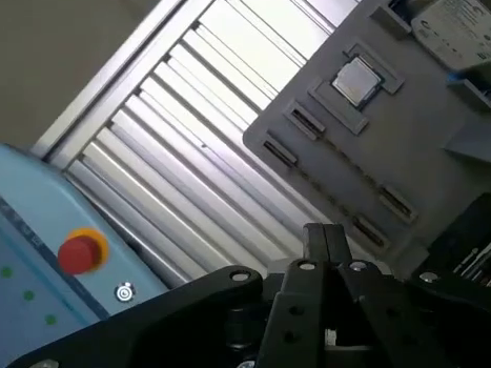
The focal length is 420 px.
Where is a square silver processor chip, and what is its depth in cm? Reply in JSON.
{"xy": [357, 82], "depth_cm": 36.0}
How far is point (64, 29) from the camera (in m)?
1.155
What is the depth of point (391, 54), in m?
0.370
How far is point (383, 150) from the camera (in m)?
0.374
